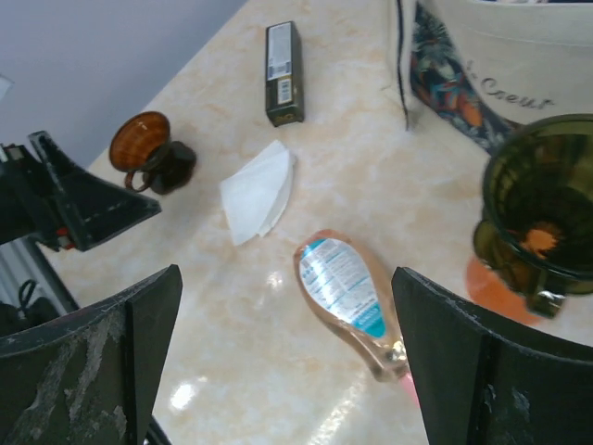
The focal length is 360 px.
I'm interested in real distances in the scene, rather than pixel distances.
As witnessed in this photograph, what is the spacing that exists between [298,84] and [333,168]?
0.154m

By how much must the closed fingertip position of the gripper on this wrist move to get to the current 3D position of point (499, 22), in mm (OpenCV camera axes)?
(131, -147, 76)

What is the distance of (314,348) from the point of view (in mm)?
416

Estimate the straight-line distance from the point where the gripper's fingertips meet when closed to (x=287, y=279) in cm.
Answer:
31.4

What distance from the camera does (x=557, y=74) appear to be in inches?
9.16

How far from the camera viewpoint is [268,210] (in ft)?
1.614

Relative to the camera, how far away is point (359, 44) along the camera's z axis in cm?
58.1

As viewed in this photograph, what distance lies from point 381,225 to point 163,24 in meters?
0.577

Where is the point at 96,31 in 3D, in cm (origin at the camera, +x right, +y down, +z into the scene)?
(-34.2, -33.3, 61.5)

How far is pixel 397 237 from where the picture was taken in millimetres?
438

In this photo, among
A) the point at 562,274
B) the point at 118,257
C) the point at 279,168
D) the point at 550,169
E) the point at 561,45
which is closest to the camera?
the point at 562,274

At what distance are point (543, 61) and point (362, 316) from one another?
25.4cm

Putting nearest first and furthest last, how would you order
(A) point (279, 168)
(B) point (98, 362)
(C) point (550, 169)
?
(B) point (98, 362), (C) point (550, 169), (A) point (279, 168)

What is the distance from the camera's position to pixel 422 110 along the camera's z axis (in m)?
0.483

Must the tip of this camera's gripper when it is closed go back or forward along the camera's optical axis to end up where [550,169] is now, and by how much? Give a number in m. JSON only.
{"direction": "forward", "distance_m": 0.090}

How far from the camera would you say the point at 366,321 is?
1.180 ft

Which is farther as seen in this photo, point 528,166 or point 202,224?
point 202,224

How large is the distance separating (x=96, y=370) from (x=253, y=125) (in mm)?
535

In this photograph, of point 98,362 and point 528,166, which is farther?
point 528,166

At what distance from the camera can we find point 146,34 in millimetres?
676

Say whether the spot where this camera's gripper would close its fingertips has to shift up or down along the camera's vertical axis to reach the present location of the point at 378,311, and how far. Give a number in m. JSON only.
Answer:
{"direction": "down", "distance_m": 0.066}

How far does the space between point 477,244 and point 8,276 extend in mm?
718

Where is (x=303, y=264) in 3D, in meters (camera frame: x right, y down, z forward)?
(0.008, 0.044, 0.408)

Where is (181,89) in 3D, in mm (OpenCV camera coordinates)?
(-215, -254, 674)

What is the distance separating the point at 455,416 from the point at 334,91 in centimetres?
53.1

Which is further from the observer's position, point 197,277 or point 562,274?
point 197,277

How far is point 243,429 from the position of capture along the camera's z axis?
1.326 ft
